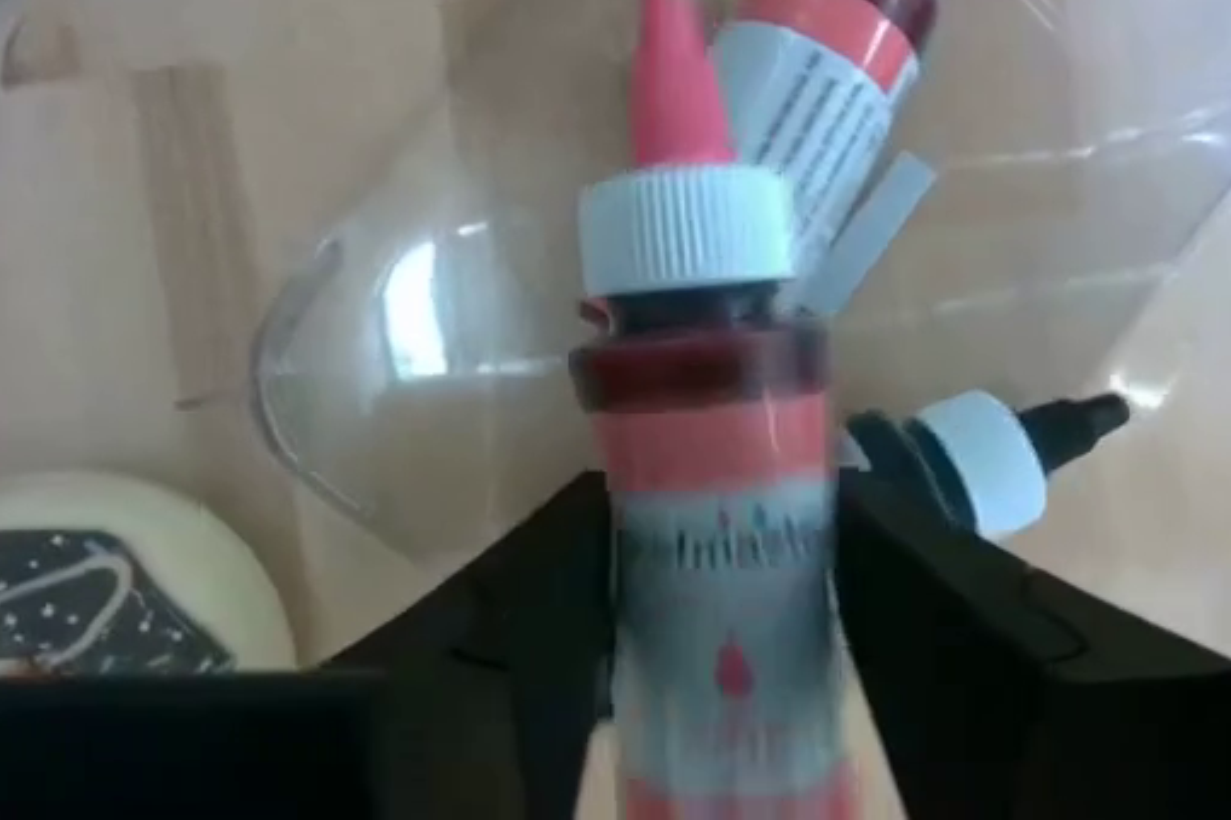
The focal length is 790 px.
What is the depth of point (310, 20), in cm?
15.7
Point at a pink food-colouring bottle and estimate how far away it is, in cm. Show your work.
Pixel: (700, 380)
Edges: (586, 407), (825, 393)
Apparent span = sqrt((825 - 586)^2 + (407 - 393)^2) = 239 px
Real span ≈ 2.8 cm
Distance from the camera = focal length * real span / apparent span = 790 * 2.8 / 239 = 9.3 cm
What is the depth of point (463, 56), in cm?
16.0
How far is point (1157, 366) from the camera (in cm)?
17.4
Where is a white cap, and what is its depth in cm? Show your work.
Pixel: (973, 424)
Edges: (956, 397), (1026, 526)
Apparent span = sqrt((1026 - 956)^2 + (526 - 397)^2) = 147 px
Real span ≈ 2.6 cm
Distance from the camera = focal length * real span / apparent span = 790 * 2.6 / 147 = 14.0 cm
